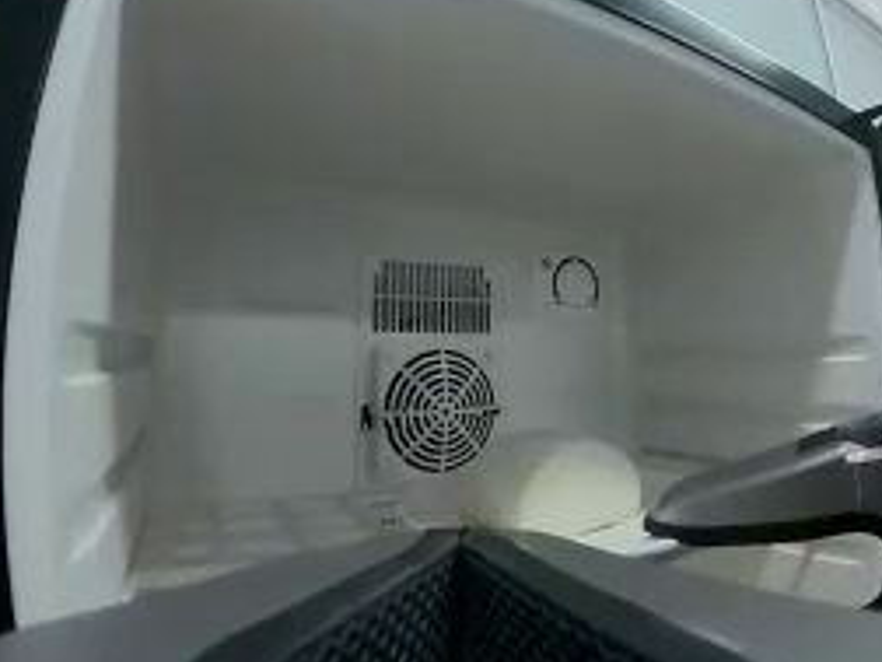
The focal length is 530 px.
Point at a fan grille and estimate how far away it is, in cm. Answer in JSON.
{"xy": [435, 415], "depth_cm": 32.7}
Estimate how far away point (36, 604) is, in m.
0.077
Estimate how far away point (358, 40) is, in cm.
15.9
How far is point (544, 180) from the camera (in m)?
0.298
